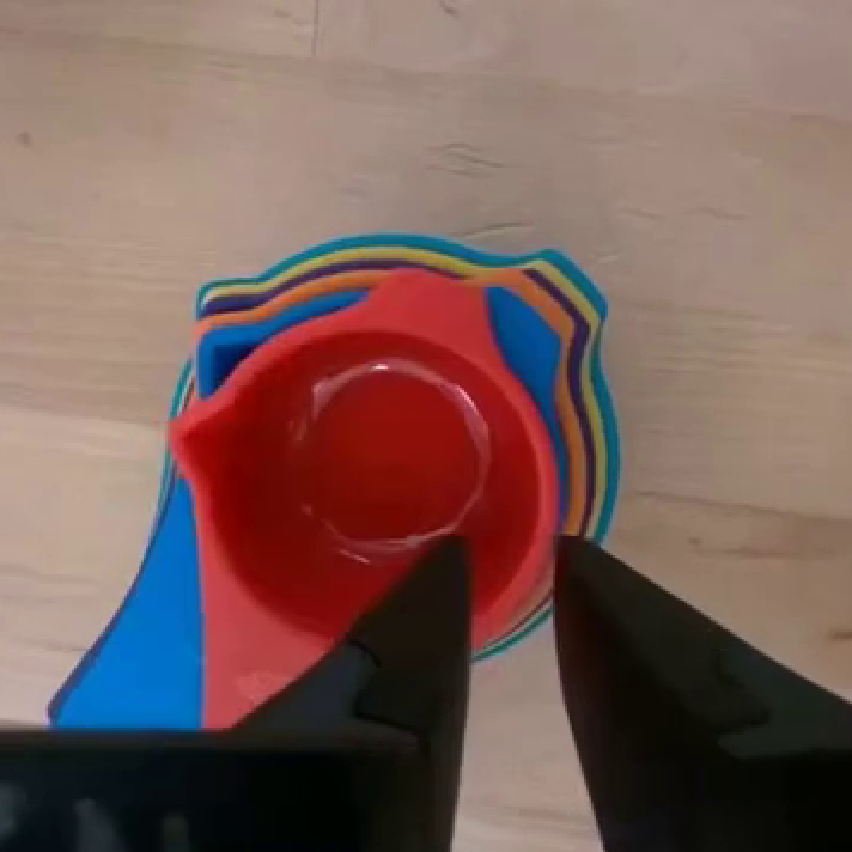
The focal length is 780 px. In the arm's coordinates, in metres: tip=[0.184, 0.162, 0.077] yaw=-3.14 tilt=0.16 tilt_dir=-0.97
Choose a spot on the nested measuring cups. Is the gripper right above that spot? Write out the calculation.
Nested measuring cups: at (386, 491)
Spot straight below the gripper: (523, 513)
Error right in the picture ≈ -0.024 m
Error up in the picture ≈ 0.000 m
Picture right, in the arm's axes = (cos(yaw), sin(yaw)) = (cos(-3.14), sin(-3.14)) = (-1.000, -0.002)
Picture up, in the arm's axes = (-sin(yaw), cos(yaw)) = (0.002, -1.000)
Move = error right × picture right + error up × picture up = -0.024 × (-1.000, -0.002) + 0.000 × (0.002, -1.000) = (0.024, 0.000) m
Goal = tip + move = (0.184, 0.162) + (0.024, 0.000) = (0.208, 0.162) m
Distance to move = √(0.024² + 0.000²) = 0.024 m
Lined up (within 0.02 m)? 0.024 ≥ 0.02, so no
